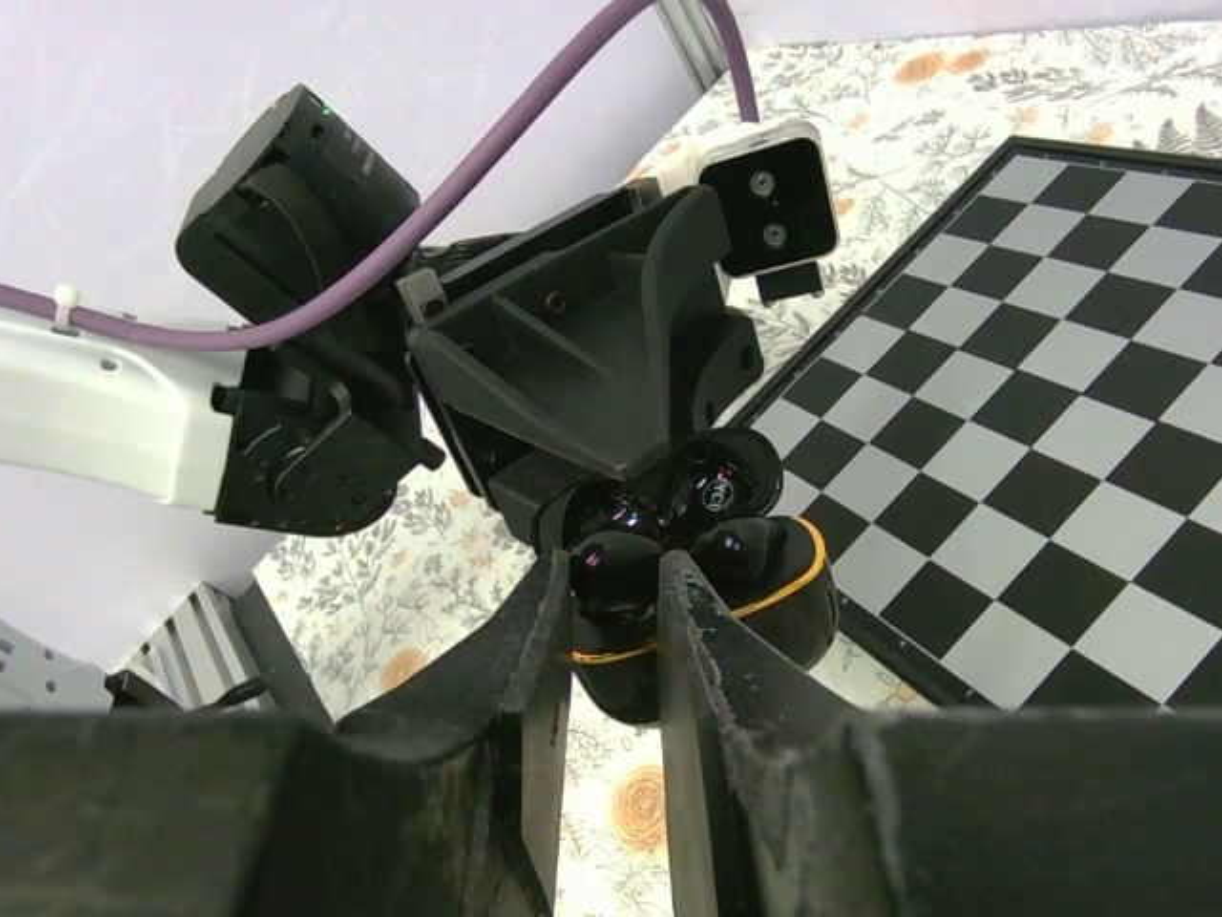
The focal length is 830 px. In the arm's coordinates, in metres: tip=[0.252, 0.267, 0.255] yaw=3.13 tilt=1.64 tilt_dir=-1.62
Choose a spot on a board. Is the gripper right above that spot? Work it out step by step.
Board: at (1091, 415)
Spot straight below the gripper: (950, 907)
Error right in the image ≈ 0.117 m
Error up in the image ≈ 0.186 m
Image right, in the arm's axes = (cos(yaw), sin(yaw)) = (cos(3.13), sin(3.13)) = (-1.000, 0.012)
Image up, in the arm's axes = (-sin(yaw), cos(yaw)) = (-0.012, -1.000)
Move = error right * image right + error up * image up = 0.117 * (-1.000, 0.012) + 0.186 * (-0.012, -1.000) = (-0.119, -0.185) m
Target = tip + move = (0.252, 0.267) + (-0.119, -0.185) = (0.133, 0.082) m
Distance to move = sqrt((-0.119)^2 + (-0.185)^2) = 0.220 m
Lined up (within 0.02 m)? 0.220 >= 0.02, so no
